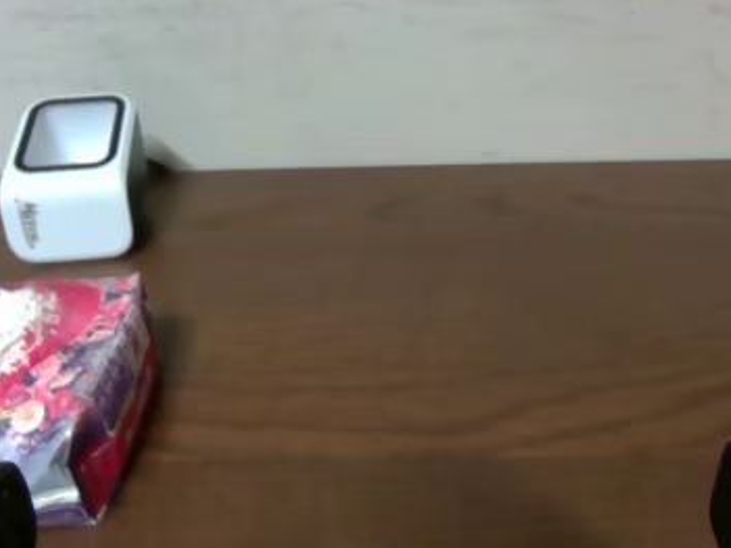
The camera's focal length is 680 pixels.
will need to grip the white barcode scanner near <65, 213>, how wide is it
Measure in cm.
8.8
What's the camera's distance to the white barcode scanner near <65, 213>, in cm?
46.3
